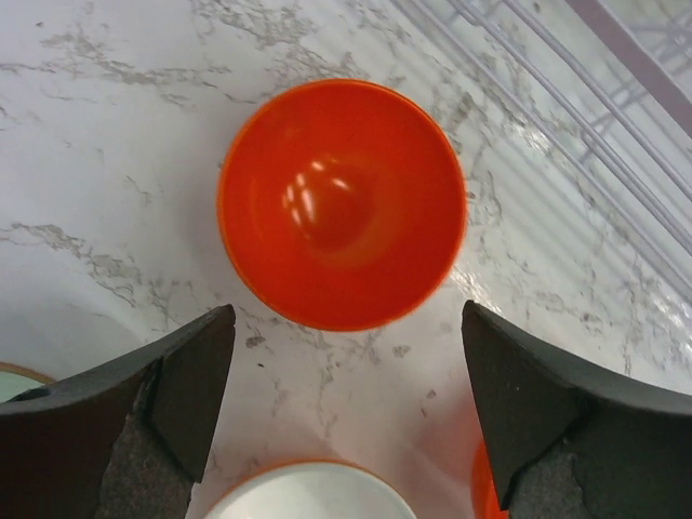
For my lab report, what is the width of the glossy red-orange round bowl located at (342,204) in cm?
11.1
I'm trying to tell which is farther from the camera, the dish rack located at (616,87) or the glossy red-orange round bowl located at (342,204).
dish rack
